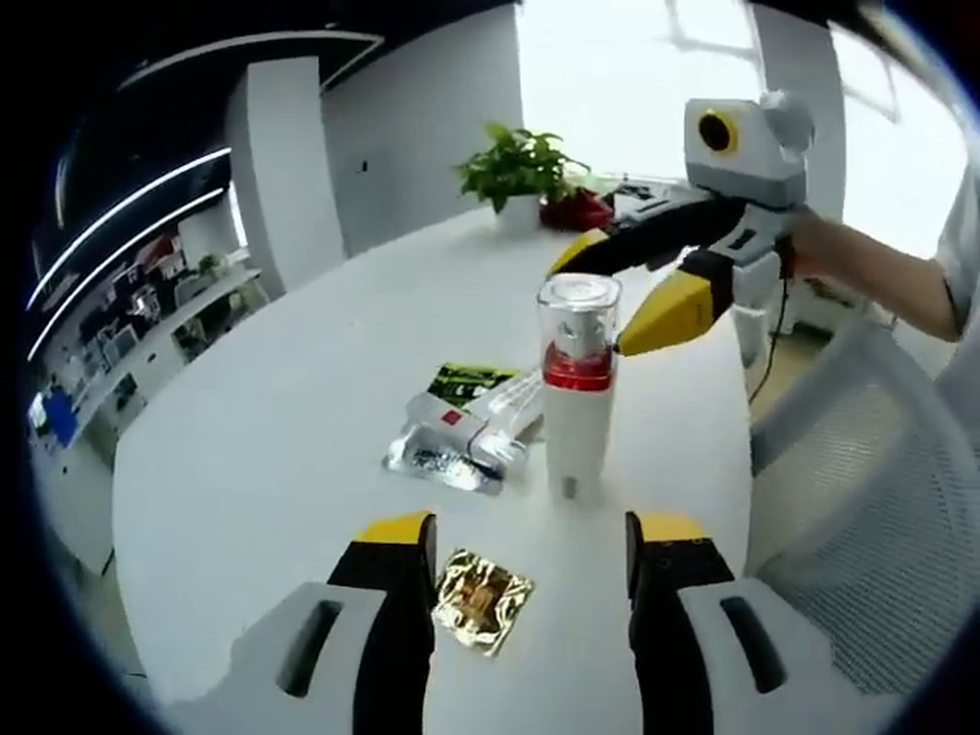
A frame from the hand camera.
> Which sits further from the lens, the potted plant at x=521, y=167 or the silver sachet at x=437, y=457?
It would be the potted plant.
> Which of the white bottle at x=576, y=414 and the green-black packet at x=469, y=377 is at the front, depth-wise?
The closer one is the white bottle.
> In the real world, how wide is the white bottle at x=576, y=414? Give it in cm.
It's about 3.6 centimeters across.
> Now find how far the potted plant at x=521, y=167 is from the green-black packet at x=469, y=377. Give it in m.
Looks like 0.696 meters.
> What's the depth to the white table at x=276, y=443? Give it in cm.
Roughly 30.6 centimeters from the viewpoint.
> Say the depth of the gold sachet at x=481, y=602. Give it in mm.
Estimated at 177 millimeters.
